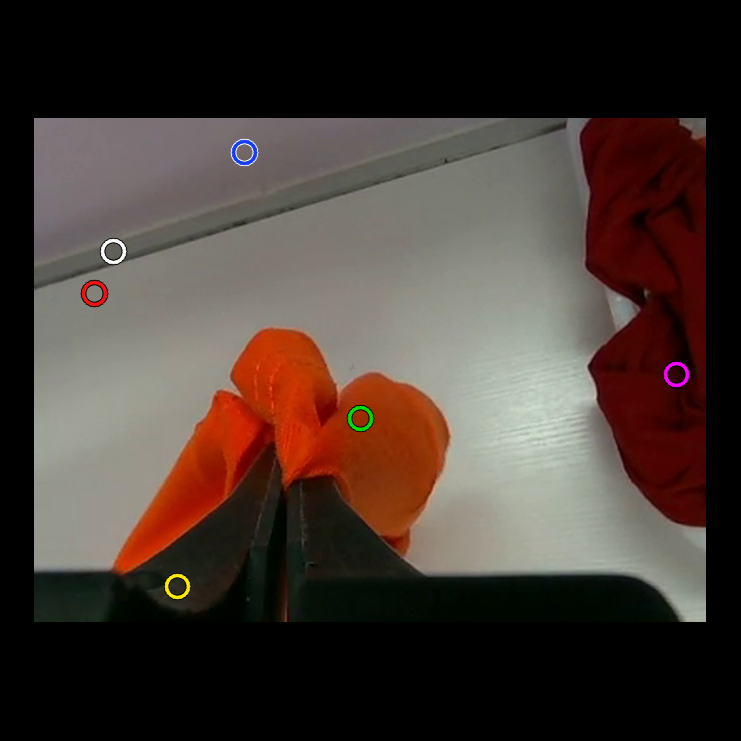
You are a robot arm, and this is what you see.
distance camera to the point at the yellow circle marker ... 2.8 in
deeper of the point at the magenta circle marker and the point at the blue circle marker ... the point at the blue circle marker
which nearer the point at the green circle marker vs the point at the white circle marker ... the point at the green circle marker
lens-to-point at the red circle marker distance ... 29.0 in
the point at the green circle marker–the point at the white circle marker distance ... 27.3 in
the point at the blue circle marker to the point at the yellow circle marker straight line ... 24.8 in
